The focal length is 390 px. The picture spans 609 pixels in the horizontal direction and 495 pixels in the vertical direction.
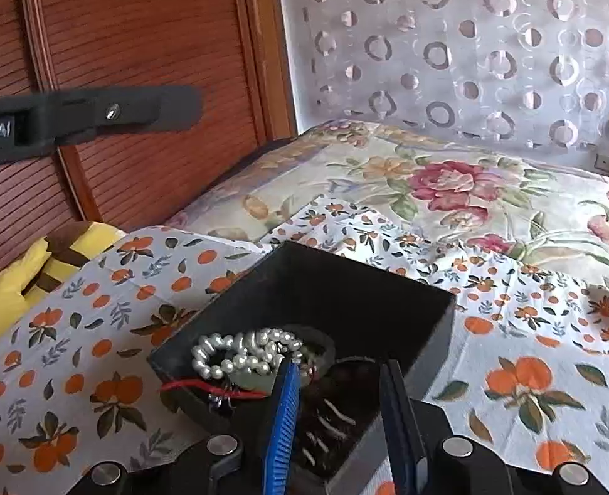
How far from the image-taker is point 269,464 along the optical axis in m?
0.07

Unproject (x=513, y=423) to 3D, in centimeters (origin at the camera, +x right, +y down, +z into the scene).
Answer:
(11.9, 10.0, 18.1)

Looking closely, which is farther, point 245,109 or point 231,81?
point 245,109

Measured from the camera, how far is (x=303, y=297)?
0.897 feet

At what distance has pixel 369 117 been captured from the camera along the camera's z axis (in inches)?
83.14

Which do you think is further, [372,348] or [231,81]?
[231,81]

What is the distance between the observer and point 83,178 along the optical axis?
0.82m

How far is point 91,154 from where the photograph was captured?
2.727 feet

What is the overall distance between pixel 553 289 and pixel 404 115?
160.3 centimetres

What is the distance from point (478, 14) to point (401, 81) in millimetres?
573

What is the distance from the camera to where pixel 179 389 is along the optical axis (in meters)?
0.18

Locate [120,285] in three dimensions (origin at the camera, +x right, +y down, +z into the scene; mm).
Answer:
(-190, 35, 365)

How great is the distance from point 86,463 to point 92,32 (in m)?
0.93

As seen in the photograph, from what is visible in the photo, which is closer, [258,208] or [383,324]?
[383,324]

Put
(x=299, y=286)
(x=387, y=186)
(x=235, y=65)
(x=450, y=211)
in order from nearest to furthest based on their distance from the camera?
1. (x=299, y=286)
2. (x=450, y=211)
3. (x=387, y=186)
4. (x=235, y=65)

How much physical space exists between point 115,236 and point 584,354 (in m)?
0.67

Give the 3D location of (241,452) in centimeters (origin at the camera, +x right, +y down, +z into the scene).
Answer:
(-1.5, 4.4, 7.4)

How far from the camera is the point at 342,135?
1.32 m

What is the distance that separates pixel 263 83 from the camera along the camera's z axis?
4.232ft

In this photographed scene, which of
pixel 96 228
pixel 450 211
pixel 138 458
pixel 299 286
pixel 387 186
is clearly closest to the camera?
pixel 138 458

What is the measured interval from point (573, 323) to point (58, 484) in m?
0.72

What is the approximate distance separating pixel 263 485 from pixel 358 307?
182 millimetres

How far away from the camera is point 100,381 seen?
260 millimetres
